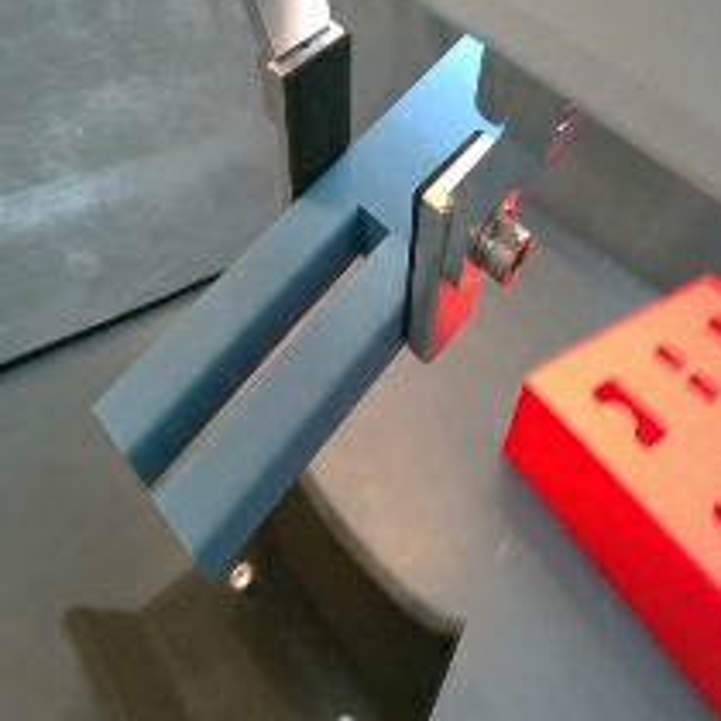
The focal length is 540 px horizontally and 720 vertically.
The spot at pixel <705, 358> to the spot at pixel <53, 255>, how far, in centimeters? 45
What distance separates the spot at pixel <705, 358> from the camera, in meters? 0.38
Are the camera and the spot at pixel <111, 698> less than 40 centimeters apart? yep
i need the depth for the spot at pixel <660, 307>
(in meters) 0.41
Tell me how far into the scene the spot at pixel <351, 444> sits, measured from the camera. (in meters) 0.35
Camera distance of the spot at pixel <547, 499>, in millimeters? 338
